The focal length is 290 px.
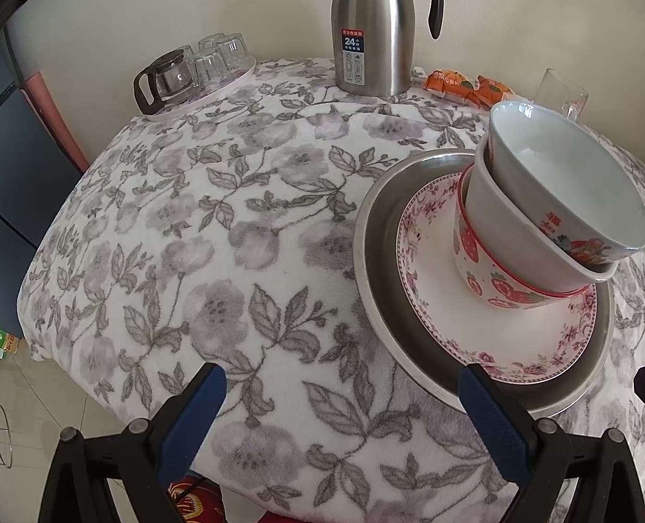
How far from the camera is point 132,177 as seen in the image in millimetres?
369

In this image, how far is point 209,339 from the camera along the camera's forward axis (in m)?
0.23

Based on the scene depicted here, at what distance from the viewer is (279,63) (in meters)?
0.51

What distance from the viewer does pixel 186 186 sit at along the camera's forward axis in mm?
332

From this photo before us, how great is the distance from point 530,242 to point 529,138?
0.281 ft

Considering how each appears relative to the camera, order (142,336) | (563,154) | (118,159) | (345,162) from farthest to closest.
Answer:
(118,159) > (345,162) > (142,336) > (563,154)

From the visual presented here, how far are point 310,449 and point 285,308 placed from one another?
11.7 cm

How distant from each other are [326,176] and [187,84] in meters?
0.42

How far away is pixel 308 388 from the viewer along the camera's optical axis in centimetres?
20.2

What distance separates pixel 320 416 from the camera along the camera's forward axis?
190 millimetres

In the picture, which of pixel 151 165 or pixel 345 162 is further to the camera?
pixel 151 165

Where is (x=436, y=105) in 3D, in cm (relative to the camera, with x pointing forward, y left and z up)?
(37.4, -17.2, 24.9)

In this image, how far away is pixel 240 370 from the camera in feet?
0.70

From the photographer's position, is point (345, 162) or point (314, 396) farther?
point (345, 162)

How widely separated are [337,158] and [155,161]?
286 millimetres

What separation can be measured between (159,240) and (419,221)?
277 millimetres

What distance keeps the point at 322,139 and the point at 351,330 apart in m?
0.24

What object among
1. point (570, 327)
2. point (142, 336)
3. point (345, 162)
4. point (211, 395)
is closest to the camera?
point (211, 395)

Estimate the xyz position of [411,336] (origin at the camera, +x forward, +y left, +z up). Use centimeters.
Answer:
(15.6, -5.2, -4.3)

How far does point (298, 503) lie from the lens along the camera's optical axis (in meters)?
0.15

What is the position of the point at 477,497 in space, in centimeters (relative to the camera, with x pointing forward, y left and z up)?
(13.8, -11.8, -18.0)

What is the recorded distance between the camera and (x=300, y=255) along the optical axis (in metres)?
0.26

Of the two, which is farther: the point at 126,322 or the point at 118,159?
the point at 118,159
